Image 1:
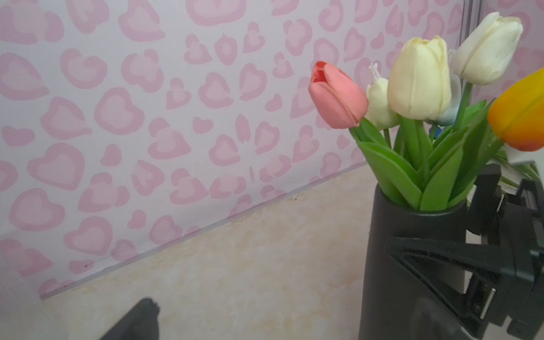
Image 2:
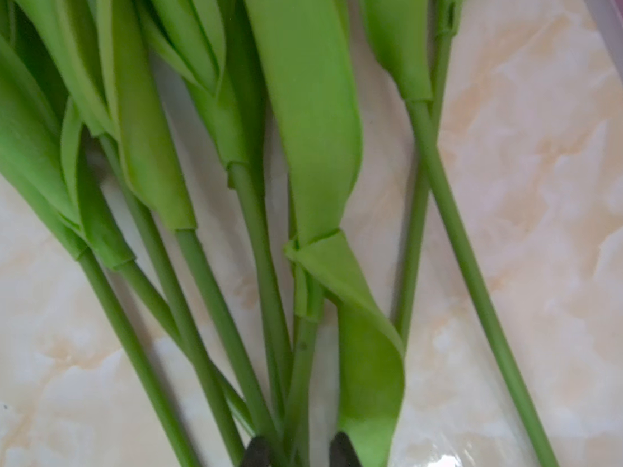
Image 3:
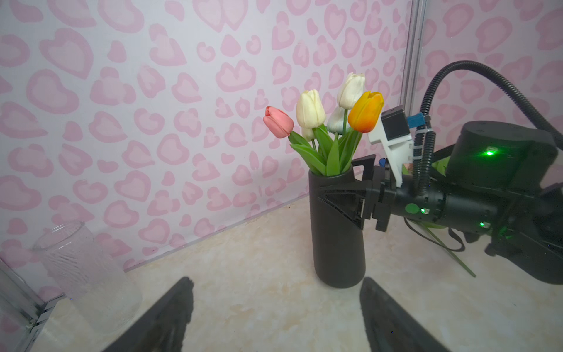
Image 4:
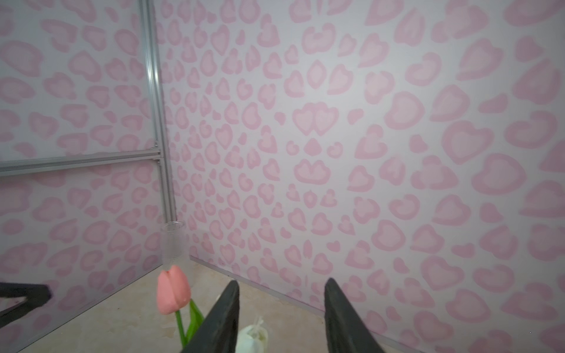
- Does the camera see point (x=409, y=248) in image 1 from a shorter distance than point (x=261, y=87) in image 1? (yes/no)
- Yes.
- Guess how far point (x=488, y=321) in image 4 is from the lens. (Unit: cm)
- 40.2 centimeters.
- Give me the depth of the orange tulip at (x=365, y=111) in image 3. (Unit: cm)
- 22.5 centimeters.
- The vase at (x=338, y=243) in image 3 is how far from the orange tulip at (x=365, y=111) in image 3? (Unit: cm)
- 19.8 centimeters.
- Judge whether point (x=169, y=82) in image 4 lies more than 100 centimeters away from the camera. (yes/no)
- No.
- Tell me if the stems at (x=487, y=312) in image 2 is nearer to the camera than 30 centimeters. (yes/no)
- Yes.
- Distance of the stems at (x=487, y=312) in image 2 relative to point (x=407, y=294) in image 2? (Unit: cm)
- 2.3 centimeters.
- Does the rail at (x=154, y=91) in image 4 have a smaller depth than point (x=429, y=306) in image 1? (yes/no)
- No.
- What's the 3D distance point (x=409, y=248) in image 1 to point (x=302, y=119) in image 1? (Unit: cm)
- 43.4 centimeters.
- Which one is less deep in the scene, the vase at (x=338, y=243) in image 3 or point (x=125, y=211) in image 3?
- The vase at (x=338, y=243) in image 3.
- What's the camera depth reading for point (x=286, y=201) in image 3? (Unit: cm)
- 67.4 centimeters.
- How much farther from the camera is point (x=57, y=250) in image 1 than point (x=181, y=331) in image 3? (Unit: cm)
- 45.0 centimeters.
